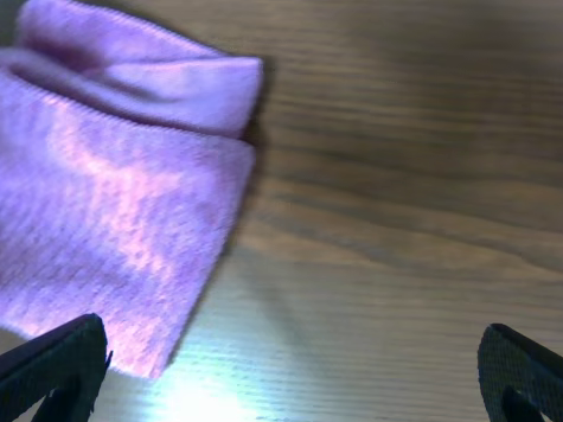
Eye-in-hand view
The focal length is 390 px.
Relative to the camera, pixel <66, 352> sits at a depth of 3 in.
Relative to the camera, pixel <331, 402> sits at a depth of 8 in.
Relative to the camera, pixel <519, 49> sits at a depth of 8 in.
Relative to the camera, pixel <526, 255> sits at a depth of 8 in.
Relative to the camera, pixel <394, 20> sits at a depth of 9 in.
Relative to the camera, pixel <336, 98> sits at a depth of 9 in.
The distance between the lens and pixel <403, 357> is 8 in.
